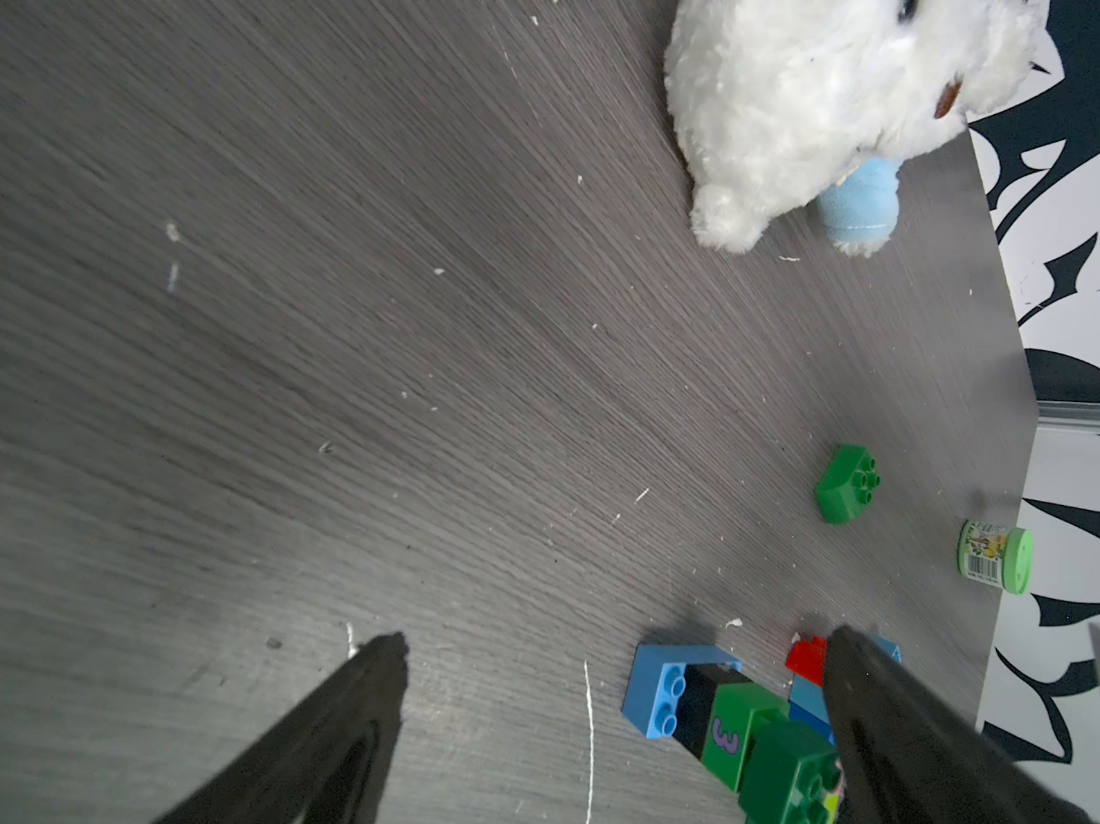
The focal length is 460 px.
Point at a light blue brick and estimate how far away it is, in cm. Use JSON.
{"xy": [655, 687], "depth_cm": 21.6}
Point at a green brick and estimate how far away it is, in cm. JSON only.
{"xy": [747, 707], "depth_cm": 19.9}
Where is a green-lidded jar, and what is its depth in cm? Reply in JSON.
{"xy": [993, 548], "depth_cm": 50.7}
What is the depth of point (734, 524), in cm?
27.2
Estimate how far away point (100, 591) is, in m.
0.116
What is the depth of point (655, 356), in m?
0.228
